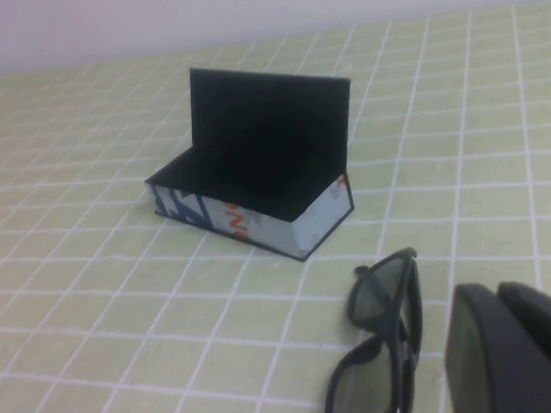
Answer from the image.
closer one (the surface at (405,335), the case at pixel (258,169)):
The surface at (405,335).
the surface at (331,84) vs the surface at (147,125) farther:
The surface at (147,125).
